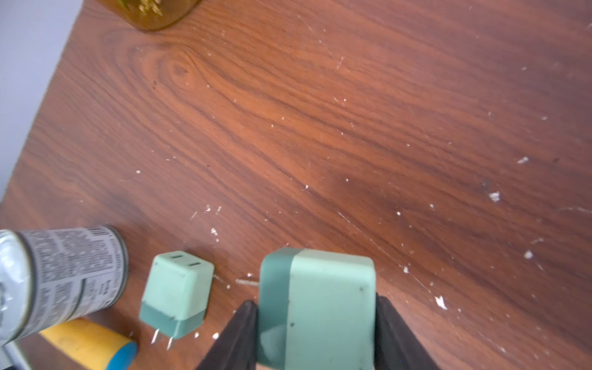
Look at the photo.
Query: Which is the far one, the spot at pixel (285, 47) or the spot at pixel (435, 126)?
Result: the spot at pixel (285, 47)
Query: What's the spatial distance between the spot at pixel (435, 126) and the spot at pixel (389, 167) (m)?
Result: 0.040 m
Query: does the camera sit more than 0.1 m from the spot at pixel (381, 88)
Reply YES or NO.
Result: YES
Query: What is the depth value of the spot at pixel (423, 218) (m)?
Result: 0.144 m
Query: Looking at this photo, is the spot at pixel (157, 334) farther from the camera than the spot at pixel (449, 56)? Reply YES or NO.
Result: YES
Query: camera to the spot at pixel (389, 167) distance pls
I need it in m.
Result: 0.155 m
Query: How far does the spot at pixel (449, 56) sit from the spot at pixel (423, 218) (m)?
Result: 0.109 m
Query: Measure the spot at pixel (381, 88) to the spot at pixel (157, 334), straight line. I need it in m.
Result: 0.267 m
